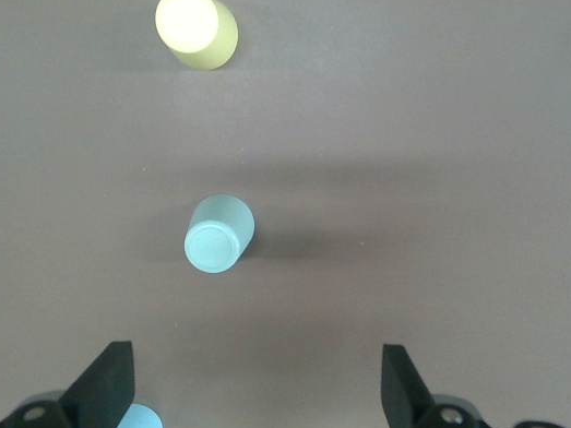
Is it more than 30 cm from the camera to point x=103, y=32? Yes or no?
Yes.

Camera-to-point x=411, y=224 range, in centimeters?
Its depth is about 50.4 cm.

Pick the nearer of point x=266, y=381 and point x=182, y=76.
Point x=182, y=76 is closer.

